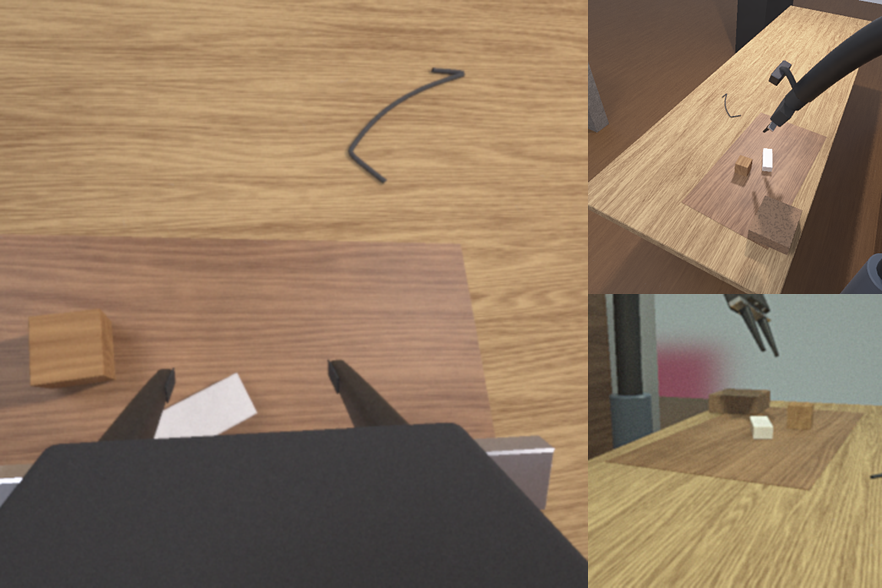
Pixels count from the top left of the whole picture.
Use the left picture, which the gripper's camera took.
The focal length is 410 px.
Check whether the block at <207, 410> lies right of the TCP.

no

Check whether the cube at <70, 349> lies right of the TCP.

no

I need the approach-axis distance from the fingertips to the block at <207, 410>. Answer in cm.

7.8 cm

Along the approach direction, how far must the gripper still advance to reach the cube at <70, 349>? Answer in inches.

2.7 in

